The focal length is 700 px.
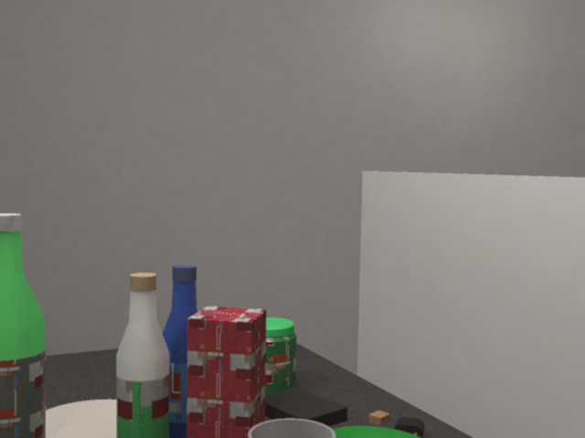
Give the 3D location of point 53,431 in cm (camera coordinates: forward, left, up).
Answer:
(91.3, 31.4, -27.9)

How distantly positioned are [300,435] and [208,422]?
0.13 metres

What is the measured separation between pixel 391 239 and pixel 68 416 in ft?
2.50

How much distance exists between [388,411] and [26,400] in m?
0.52

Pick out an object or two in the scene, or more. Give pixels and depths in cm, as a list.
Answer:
- bottle (143, 367): 78.0 cm
- block (379, 418): 96.8 cm
- box (303, 407): 97.8 cm
- plug (410, 426): 91.1 cm

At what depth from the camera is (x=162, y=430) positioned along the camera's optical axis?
2.622ft

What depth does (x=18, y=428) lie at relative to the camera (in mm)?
742

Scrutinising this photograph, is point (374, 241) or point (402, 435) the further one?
point (374, 241)

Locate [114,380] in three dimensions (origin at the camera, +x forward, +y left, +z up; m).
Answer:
(1.145, 0.293, -0.267)

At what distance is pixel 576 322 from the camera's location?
103.5 cm

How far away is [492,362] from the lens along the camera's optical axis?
1.20 m

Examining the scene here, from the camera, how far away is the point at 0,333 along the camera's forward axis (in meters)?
0.73

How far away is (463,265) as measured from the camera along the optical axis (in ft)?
4.14

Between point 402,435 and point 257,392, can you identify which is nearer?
point 257,392

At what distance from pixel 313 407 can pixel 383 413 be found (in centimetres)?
10.0

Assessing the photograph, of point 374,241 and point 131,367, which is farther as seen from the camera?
point 374,241

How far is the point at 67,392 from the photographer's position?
1082 mm

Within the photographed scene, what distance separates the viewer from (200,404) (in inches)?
31.07
